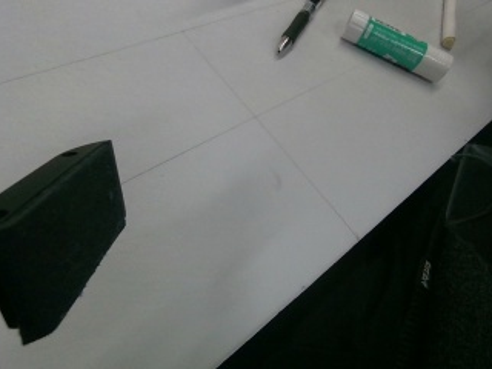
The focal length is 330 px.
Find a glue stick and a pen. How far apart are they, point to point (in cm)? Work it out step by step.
Glue stick: pixel (425, 59), depth ≈ 28.4 cm
Pen: pixel (286, 39), depth ≈ 26.8 cm
Offset across the image ≈ 12.0 cm
Depth offset = 28.4 − 26.8 = 1.6 cm
Distance = √(offset across the image² + depth offset²) = √(12.0² + 1.6²) = 12.1 cm
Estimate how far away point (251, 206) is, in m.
0.20
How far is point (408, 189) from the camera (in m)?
0.24
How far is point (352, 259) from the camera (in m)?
0.22
